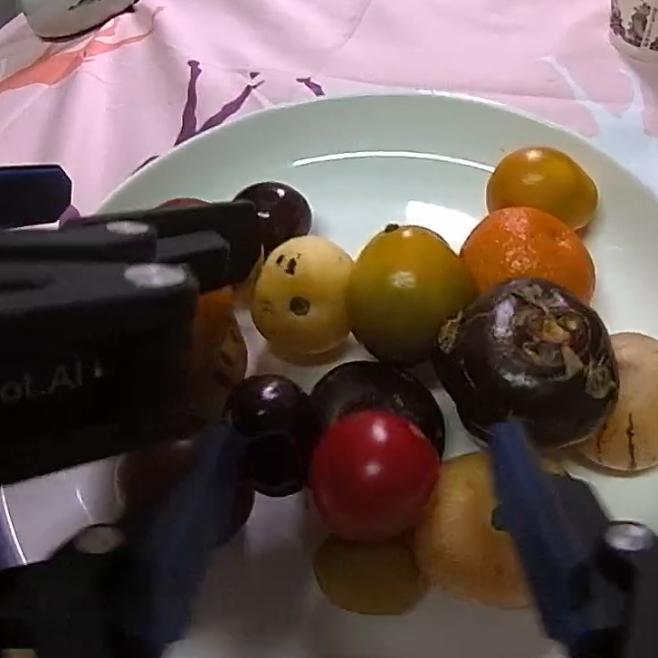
Question: If you spun the picture half a turn, which of the orange located at x=515, y=243 or the red fruit located at x=374, y=468 would sit higher in the frame?
Answer: The red fruit

Question: In this photo, which edge of the orange located at x=515, y=243 faces toward the red fruit located at x=374, y=468: left or right?
Answer: Left

Question: If the robot clears objects from left to right in the image, which does it pick first, the orange located at x=515, y=243 or the red fruit located at x=374, y=468?
Answer: The red fruit

